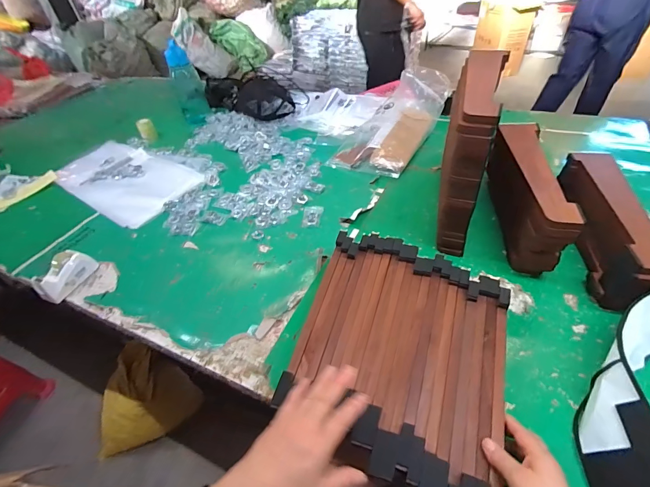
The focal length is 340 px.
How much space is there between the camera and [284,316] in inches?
25.73

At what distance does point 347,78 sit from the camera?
2645 mm

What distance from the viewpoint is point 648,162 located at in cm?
92.7

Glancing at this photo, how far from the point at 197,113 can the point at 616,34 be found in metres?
2.041

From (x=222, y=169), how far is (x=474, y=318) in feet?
2.745

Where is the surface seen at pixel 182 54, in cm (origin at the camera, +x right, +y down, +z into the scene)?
(-53.7, -71.4, 129.8)

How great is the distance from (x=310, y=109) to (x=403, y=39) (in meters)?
0.934

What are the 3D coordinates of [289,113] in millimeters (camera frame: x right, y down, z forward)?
(-138, -503, 1330)

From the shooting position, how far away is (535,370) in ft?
1.779

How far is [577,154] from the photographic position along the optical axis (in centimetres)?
74.3

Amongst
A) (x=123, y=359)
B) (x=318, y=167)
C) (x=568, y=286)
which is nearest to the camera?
(x=568, y=286)

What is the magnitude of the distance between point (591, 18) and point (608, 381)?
2060 millimetres

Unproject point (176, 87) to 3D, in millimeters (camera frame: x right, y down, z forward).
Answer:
(-590, -622, 1364)

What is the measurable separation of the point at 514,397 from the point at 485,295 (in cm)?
15.5

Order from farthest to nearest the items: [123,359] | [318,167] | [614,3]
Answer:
[614,3]
[123,359]
[318,167]

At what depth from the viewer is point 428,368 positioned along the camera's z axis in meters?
0.505

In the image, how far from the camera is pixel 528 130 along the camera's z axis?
2.471ft

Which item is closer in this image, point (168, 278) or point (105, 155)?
point (168, 278)

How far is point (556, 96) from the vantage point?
203.9cm

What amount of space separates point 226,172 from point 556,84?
6.622 feet

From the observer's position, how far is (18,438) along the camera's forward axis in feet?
3.557

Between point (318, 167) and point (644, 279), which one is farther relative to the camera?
point (318, 167)
